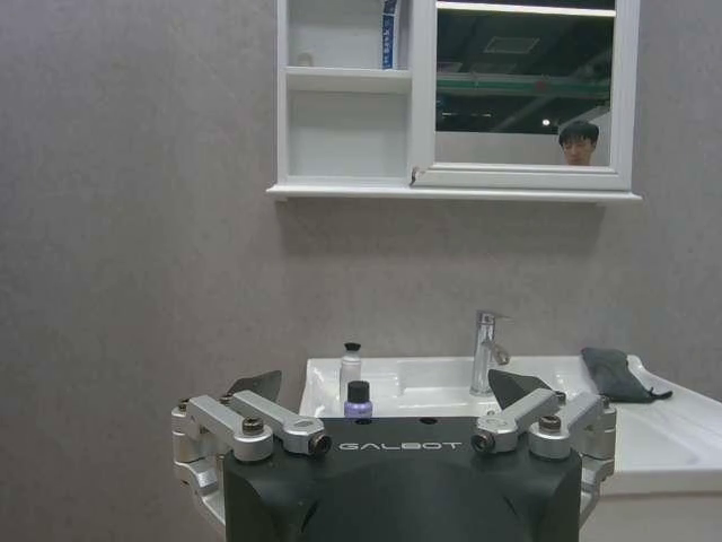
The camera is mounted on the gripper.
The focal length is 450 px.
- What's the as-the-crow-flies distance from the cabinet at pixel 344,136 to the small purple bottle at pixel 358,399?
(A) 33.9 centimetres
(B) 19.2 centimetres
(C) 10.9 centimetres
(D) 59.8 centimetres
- (D) 59.8 centimetres
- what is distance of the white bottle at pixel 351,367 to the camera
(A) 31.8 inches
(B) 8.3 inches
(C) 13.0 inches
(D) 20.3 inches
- (A) 31.8 inches
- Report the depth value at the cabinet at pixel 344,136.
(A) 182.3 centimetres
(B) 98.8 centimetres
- (B) 98.8 centimetres
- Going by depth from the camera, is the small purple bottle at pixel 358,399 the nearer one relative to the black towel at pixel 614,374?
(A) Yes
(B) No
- (A) Yes
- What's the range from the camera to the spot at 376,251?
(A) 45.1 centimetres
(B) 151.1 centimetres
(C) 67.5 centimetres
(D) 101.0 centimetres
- (D) 101.0 centimetres
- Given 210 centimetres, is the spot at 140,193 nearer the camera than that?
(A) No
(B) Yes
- (B) Yes
